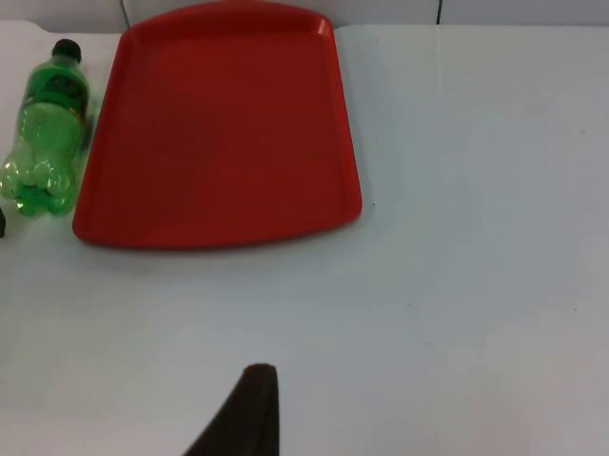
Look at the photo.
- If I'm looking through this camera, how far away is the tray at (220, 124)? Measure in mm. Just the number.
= 606
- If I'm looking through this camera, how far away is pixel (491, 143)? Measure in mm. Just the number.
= 575
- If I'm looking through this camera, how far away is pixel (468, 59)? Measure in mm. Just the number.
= 671
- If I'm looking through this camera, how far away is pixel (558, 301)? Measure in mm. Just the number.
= 453
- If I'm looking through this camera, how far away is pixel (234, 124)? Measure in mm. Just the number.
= 605
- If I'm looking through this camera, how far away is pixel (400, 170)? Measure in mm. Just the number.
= 556
